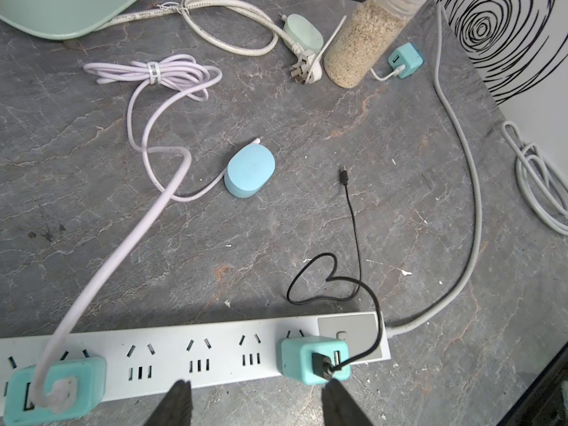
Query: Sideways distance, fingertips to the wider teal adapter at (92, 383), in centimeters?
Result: 9.3 to the left
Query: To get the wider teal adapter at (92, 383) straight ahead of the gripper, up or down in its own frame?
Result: down
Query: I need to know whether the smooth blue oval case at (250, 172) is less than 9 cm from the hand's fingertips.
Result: No.
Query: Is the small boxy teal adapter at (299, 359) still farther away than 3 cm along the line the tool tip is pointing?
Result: Yes.
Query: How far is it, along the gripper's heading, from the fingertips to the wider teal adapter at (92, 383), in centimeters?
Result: 4.3
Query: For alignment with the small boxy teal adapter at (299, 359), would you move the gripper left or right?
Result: right
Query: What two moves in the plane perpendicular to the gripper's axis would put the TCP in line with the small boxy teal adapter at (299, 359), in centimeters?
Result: 3.1 to the right, then 8.0 down
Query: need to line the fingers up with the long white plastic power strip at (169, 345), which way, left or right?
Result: left
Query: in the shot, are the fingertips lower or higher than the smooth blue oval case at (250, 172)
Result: Lower.
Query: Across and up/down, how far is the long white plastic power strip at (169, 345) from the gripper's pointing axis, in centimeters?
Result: 6.6 to the left, then 8.3 down
